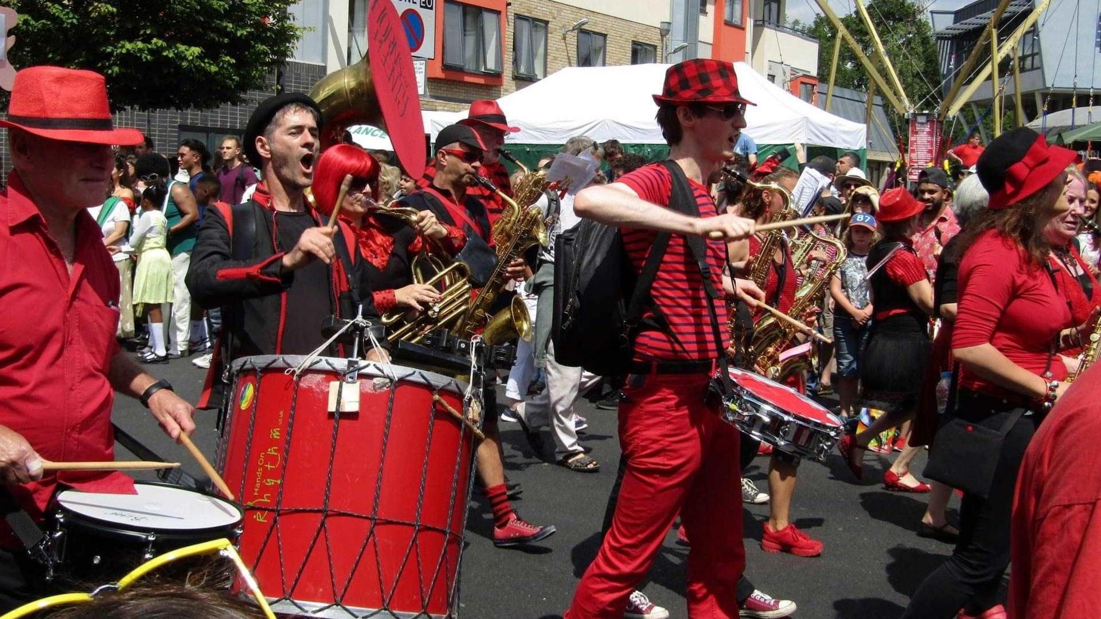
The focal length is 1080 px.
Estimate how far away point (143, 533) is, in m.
2.13
